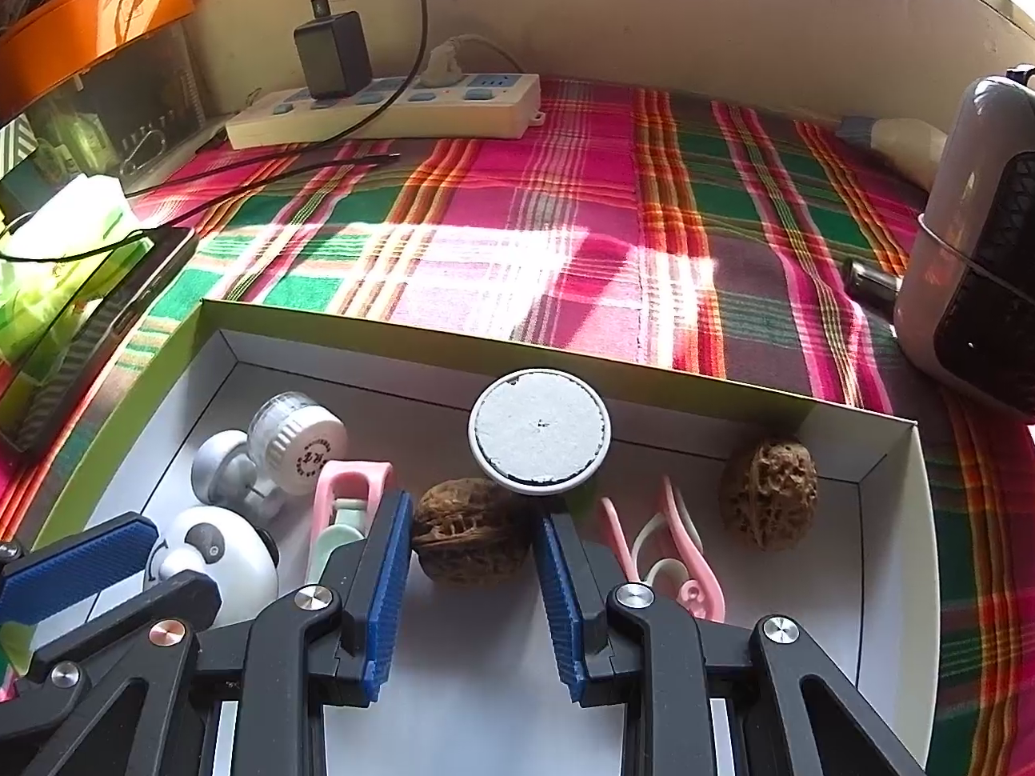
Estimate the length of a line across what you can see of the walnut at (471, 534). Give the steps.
Real size ≈ 2.7 cm
Opposite edges: (471, 477), (471, 586)
Size in pixels = 586 − 477 = 109 px
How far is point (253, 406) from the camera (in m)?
0.17
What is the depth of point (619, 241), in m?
0.21
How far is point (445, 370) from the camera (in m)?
0.15
